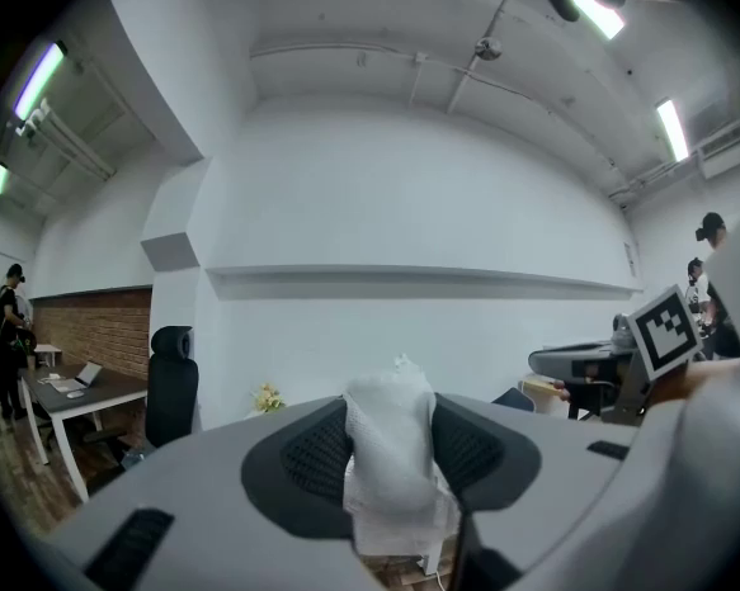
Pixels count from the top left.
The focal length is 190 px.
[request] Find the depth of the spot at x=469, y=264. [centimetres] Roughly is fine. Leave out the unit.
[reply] 100
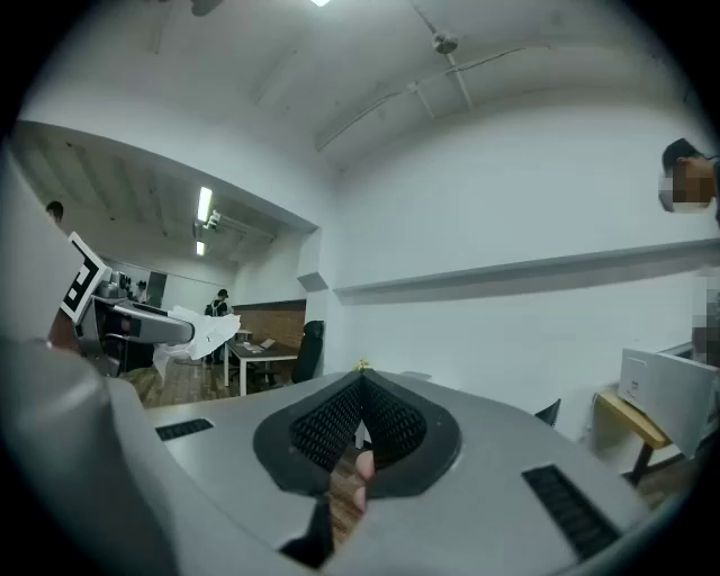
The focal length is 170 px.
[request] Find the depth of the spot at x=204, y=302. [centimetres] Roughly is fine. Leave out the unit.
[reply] 424
